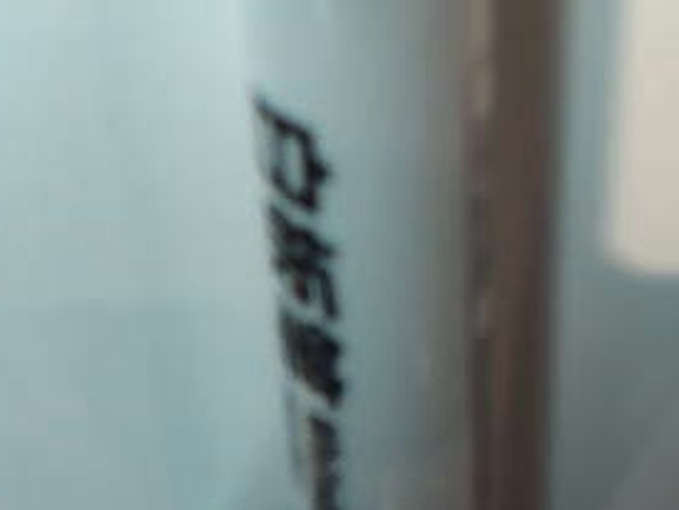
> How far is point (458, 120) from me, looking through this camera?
~63 millimetres
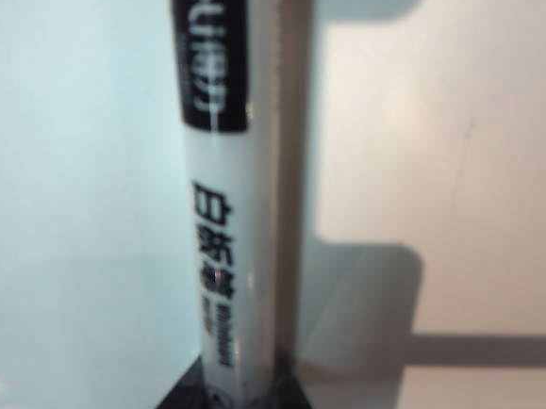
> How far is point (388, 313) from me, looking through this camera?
~91 millimetres
